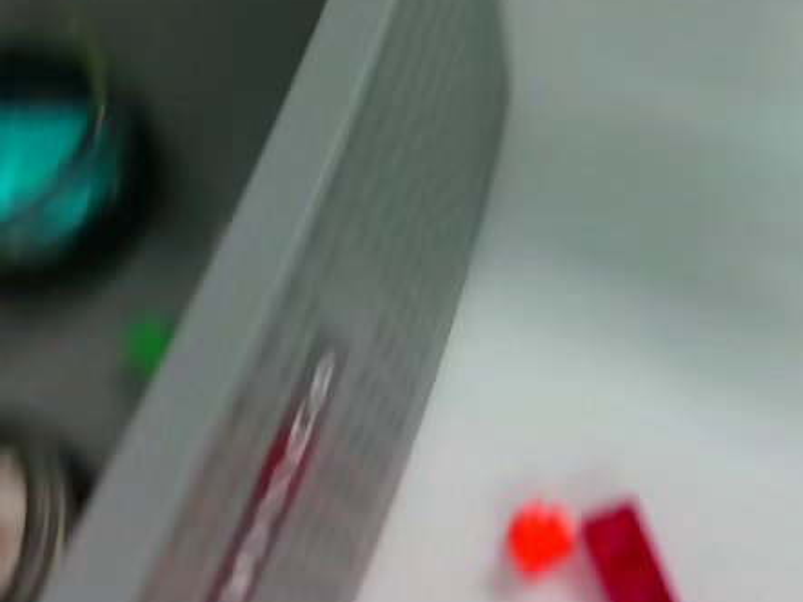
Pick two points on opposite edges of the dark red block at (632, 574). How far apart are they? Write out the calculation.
Real size ≈ 1.4 cm
Edges: (602, 587), (657, 564)
Apparent size = √((657 - 602)² + (587 - 564)²) = 60 px
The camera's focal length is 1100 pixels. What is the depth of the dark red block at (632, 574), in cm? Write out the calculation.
Distance from the camera = focal length × real size / apparent size = 1100 × 1.4 / 60 = 25.7 cm
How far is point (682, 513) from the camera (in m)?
0.278
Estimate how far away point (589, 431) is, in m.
0.287
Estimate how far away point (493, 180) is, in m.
0.317
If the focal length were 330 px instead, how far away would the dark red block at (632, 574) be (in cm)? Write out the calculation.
Distance from the camera = focal length × real size / apparent size = 330 × 1.4 / 60 = 7.7 cm
